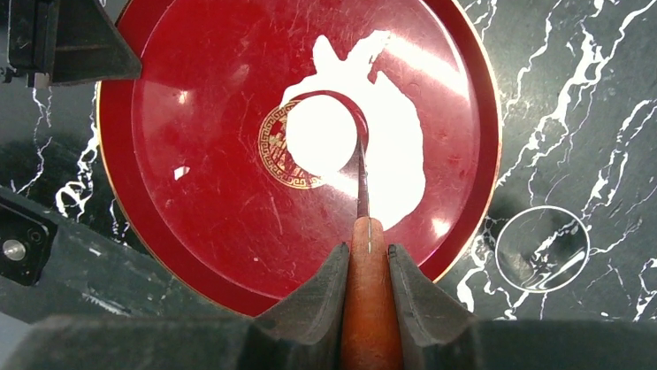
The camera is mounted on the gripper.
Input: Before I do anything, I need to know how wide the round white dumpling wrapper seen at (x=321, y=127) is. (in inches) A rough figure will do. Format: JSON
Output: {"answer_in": 2}
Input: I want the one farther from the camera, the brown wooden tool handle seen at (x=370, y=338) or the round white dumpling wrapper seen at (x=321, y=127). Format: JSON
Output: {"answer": "round white dumpling wrapper"}
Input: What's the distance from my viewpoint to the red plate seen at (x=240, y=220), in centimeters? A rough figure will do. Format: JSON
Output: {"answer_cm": 32}
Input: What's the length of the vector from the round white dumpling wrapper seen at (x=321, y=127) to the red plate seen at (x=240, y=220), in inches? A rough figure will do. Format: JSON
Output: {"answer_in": 4}
